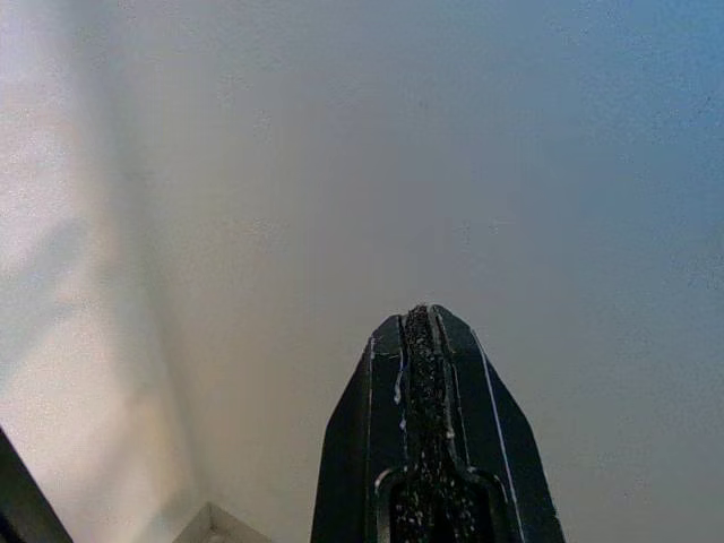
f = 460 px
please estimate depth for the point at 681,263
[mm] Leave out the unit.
254

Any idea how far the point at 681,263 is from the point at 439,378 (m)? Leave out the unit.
0.239

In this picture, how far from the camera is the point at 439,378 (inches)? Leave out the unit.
3.1

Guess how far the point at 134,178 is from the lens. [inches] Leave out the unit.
17.9

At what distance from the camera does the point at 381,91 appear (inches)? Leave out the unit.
11.3

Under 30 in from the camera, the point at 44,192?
yes

